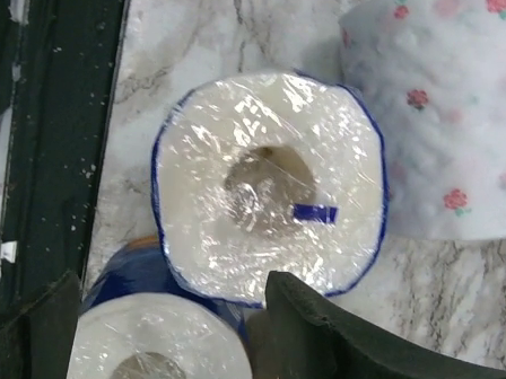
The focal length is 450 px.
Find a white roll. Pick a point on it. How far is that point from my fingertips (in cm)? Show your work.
Where the fingertips would meet: pixel (172, 278), depth ≈ 14.9 cm
White roll: pixel (267, 183), depth ≈ 18.9 cm
Ahead = object depth - fingertip depth = 18.9 - 14.9 = 4.0 cm
Right of the fingertips ≈ 3.8 cm
Down from the fingertips ≈ -3.6 cm
Total distance = sqrt(ahead^2 + right^2 + down^2) = sqrt(4.0^2 + 3.8^2 + (-3.6)^2) = 6.6 cm
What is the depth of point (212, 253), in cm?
19.6
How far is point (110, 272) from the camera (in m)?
0.271
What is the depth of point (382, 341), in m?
0.085
